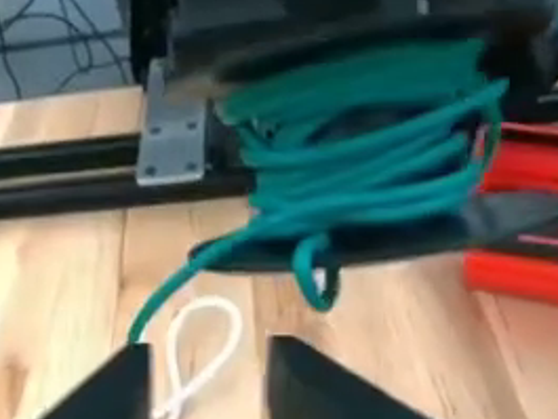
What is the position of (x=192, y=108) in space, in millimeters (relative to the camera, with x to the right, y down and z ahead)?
(-71, -82, 558)

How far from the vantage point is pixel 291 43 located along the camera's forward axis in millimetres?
122

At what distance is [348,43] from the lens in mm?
121

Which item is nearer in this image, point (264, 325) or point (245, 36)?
point (245, 36)

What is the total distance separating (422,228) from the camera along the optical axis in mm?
112

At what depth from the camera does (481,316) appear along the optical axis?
420 millimetres

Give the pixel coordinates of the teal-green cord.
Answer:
(369, 123)

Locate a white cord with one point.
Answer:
(190,354)

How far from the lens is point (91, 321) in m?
0.425

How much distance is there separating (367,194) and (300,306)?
0.325 m

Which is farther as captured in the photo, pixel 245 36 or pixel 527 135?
pixel 527 135

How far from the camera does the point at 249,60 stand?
121mm

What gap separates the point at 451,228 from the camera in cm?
11.3

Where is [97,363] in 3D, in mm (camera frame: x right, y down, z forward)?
(-109, 93, 398)

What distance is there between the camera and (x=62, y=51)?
7.537 ft

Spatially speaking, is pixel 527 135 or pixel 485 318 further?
pixel 527 135

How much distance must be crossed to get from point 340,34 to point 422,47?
1.4cm

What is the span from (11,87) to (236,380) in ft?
6.493

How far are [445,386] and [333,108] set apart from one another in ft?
0.986
